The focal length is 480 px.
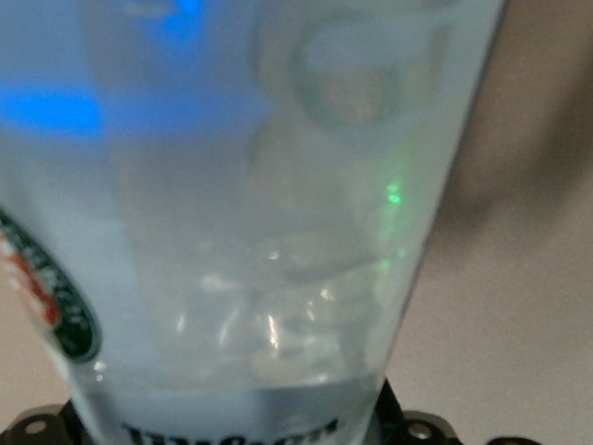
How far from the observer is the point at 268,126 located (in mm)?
76

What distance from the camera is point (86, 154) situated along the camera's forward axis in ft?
0.243

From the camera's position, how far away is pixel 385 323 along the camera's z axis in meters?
0.112

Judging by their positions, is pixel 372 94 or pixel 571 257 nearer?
pixel 372 94

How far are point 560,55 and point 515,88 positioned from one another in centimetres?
1.1

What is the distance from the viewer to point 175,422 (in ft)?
0.309

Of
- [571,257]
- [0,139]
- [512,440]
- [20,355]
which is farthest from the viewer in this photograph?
[20,355]

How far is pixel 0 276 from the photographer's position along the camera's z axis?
0.166m

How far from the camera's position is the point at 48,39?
0.068m

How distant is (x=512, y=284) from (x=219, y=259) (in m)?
0.105

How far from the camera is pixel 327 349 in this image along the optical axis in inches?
3.91

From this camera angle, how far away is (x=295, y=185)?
82mm

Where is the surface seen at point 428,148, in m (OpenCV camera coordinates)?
(0.026, -0.015, 0.094)

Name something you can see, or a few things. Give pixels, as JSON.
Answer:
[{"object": "clear ball can", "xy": [232, 196]}]

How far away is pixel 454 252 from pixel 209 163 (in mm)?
92

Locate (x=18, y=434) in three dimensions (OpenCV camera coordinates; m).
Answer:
(-0.058, 0.045, 0.097)

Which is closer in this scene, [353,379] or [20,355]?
[353,379]

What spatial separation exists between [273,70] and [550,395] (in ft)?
0.596
